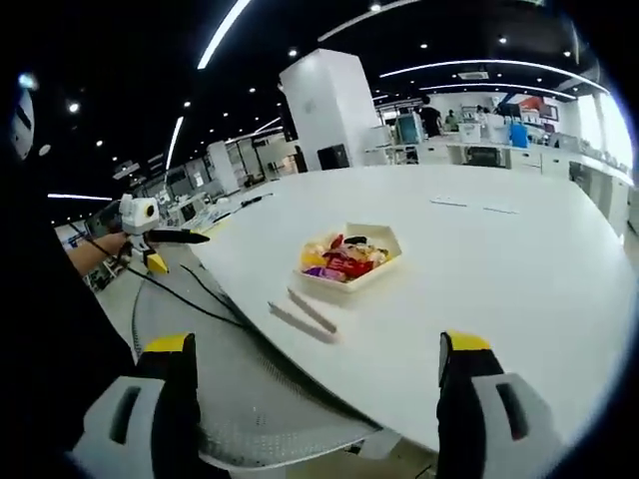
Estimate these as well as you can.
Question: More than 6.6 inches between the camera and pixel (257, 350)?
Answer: yes

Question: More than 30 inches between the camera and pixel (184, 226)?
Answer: yes

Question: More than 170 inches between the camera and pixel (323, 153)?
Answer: no

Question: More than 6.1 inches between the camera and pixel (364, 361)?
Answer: yes

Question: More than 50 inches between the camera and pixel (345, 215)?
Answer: no

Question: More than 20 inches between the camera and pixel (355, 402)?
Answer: no

